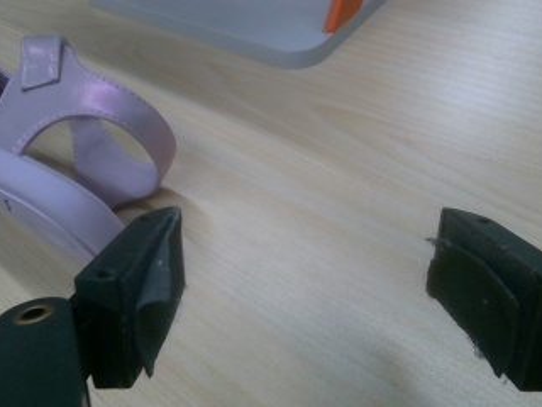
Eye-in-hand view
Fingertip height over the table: 4.1 centimetres.
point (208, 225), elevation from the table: 0.0 centimetres.
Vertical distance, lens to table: 13.5 centimetres.
